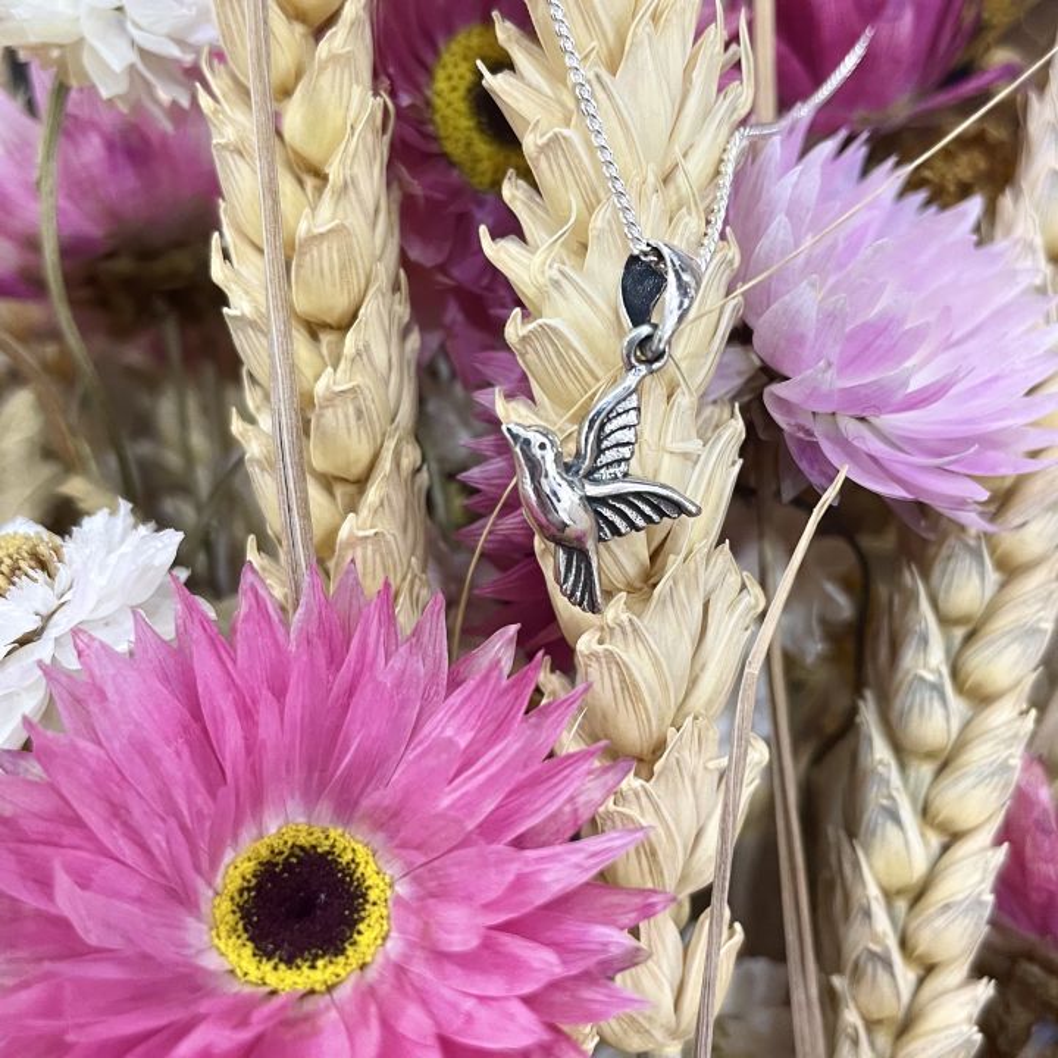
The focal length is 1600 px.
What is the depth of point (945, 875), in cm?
12.5
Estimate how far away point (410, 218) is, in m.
0.139
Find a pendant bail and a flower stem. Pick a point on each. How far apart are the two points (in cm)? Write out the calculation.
Pendant bail: at (647, 296), depth: about 10.7 cm
Flower stem: at (60, 282), depth: about 13.0 cm
Gap across the image: about 4.6 cm
Depth gap = 13.0 - 10.7 = 2.3 cm
Distance = sqrt(gap across the image^2 + depth gap^2) = sqrt(4.6^2 + 2.3^2) = 5.1 cm
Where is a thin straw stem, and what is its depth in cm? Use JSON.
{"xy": [739, 772], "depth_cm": 10.8}
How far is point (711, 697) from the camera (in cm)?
11.3
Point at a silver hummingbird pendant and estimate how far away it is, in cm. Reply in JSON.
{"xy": [609, 440], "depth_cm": 10.5}
